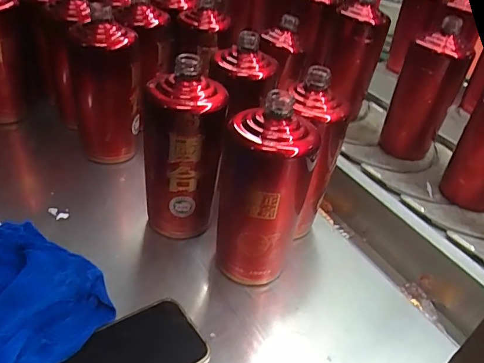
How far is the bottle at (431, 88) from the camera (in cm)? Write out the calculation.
Edges: (456, 16), (398, 159)
Real span ≈ 21.8 cm
Span in the image = sqrt((456 - 398)^2 + (159 - 16)^2) = 154 px
Focal length ≈ 420 px
Distance = focal length * real span / span in the image = 420 * 21.8 / 154 = 59.5 cm
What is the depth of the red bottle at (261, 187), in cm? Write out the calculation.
Edges: (284, 91), (237, 283)
Real span ≈ 19.6 cm
Span in the image = sqrt((284 - 237)^2 + (283 - 91)^2) = 198 px
Distance = focal length * real span / span in the image = 420 * 19.6 / 198 = 41.6 cm
